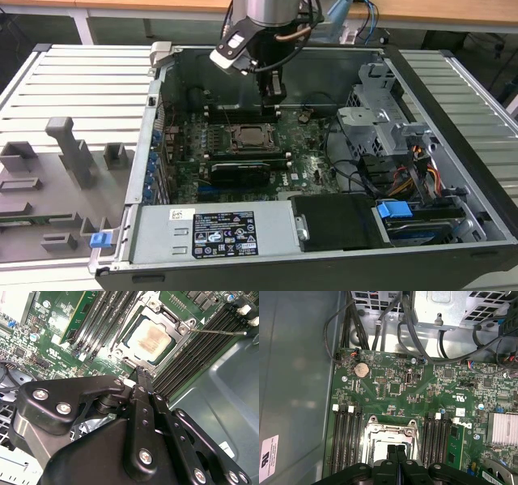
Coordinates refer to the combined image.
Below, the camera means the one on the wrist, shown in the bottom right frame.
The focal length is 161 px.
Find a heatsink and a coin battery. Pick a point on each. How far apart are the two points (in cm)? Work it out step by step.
Heatsink: at (502, 428), depth ≈ 21.7 cm
Coin battery: at (360, 370), depth ≈ 22.1 cm
Difference across the image ≈ 20.9 cm
Depth difference = 22.1 - 21.7 = 0.4 cm
Total distance = √(difference across the image² + depth difference²) = √(20.9² + 0.4²) = 20.9 cm
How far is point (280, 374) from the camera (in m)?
0.12
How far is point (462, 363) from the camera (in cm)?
23.0
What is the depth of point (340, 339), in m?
0.24
